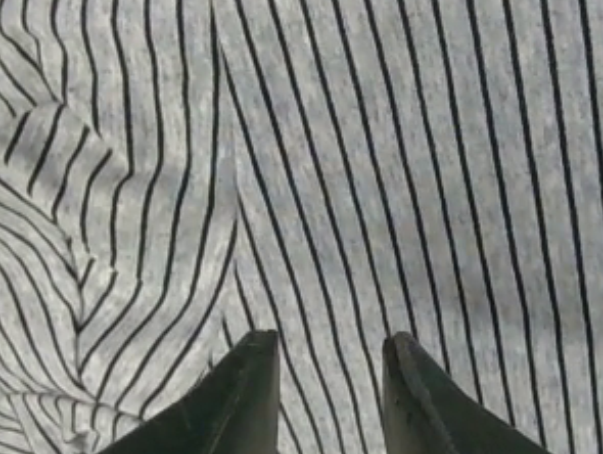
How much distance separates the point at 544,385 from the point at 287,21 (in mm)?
95

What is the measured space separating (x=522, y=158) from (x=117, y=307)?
0.105 meters

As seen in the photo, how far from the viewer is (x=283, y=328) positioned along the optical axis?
0.619ft

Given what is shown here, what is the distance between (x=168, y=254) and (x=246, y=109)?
0.138ft

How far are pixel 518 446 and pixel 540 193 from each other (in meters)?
0.076

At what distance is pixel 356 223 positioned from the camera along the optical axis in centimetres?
17.1

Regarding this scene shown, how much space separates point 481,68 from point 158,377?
111 mm

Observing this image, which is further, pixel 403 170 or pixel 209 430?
pixel 403 170

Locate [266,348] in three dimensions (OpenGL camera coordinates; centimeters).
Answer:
(-0.6, -2.0, -13.5)

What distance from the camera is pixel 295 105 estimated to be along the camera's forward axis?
0.164m

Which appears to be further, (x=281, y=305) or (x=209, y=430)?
(x=281, y=305)

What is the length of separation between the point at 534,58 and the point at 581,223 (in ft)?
0.112

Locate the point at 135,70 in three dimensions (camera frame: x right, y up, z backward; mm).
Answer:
(-35, 33, -172)

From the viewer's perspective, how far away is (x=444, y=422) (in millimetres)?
96

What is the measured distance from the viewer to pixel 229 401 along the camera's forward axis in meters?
0.106

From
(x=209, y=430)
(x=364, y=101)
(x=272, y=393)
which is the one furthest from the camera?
(x=364, y=101)

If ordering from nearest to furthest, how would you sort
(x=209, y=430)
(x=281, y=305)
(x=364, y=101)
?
1. (x=209, y=430)
2. (x=364, y=101)
3. (x=281, y=305)

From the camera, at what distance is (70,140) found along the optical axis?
18.6 centimetres

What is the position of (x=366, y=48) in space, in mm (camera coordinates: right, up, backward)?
(12, 34, -153)

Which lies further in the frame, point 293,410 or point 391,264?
point 293,410

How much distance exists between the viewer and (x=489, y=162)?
15.5 centimetres

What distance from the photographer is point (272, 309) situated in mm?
188

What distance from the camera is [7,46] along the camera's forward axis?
0.591 ft
